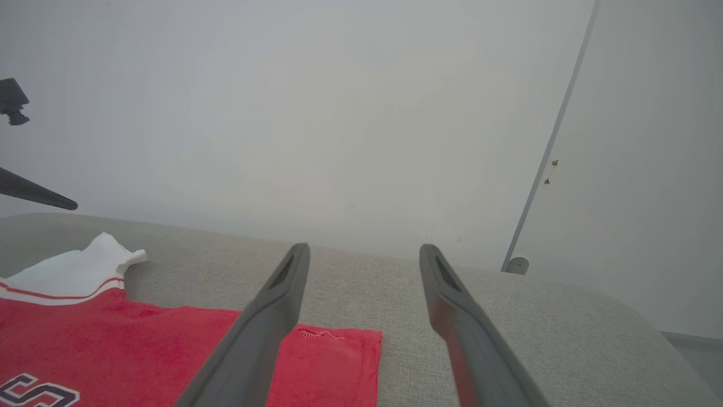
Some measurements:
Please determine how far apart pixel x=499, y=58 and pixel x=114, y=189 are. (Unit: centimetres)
around 79.8 centimetres
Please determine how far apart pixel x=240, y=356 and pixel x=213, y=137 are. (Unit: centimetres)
around 58.3 centimetres
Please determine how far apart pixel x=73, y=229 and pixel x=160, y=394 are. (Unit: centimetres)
around 42.6 centimetres
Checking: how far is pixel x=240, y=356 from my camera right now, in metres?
around 0.064 metres
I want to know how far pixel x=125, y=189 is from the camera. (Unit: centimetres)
around 60.2 centimetres
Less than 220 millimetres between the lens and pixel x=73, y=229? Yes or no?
no
